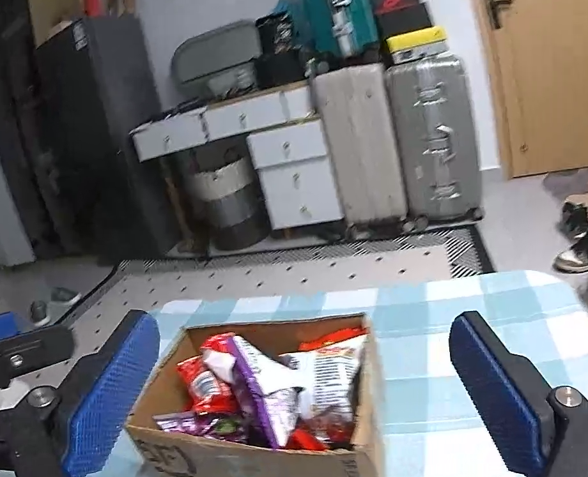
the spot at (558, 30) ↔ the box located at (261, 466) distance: 8.5 feet
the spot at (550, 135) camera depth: 6.6 feet
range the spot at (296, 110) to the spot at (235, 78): 1.8 feet
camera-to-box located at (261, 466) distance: 0.9 feet
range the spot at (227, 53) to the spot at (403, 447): 7.6 feet
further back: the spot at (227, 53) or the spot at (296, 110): the spot at (227, 53)
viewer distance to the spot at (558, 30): 5.6 feet
